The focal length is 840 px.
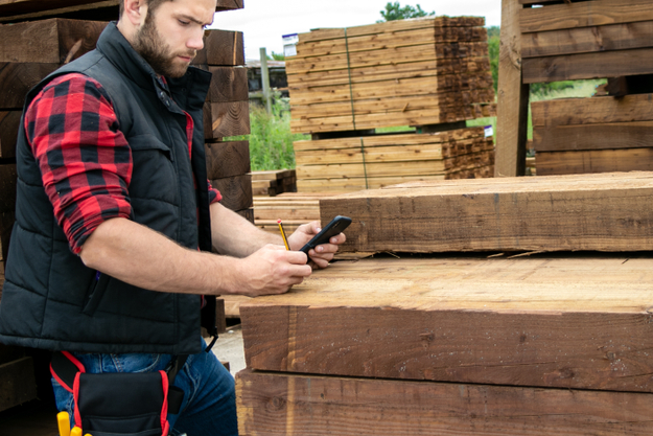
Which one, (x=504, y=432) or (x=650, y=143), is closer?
(x=504, y=432)

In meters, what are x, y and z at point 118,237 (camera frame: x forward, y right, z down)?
(2.04, -0.50, 0.05)

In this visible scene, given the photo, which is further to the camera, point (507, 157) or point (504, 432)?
point (507, 157)

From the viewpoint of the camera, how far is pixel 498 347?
173 cm

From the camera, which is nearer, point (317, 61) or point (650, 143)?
point (650, 143)

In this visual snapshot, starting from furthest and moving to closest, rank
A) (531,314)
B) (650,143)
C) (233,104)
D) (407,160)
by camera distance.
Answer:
1. (407,160)
2. (650,143)
3. (233,104)
4. (531,314)

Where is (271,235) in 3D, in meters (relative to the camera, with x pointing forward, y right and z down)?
(2.90, -0.19, 0.06)

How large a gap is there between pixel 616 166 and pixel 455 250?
2.94 metres

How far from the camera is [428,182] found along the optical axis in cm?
294

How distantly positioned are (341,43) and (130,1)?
6.58 m

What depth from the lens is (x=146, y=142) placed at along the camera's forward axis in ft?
7.40

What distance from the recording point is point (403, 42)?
849 cm

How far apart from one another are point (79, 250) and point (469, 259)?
3.36 ft

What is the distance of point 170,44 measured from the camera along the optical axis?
7.77 ft

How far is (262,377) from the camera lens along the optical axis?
2.01 metres

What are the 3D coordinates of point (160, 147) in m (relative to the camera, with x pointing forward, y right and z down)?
(2.28, -0.45, -0.19)

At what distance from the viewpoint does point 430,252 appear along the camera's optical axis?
2426mm

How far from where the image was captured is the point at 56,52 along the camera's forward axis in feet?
9.18

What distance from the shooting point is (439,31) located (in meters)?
8.43

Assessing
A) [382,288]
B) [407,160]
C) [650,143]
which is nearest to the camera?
[382,288]

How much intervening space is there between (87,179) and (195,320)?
1.85ft

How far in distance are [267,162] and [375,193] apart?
1256 cm

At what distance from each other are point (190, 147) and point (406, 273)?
2.64ft
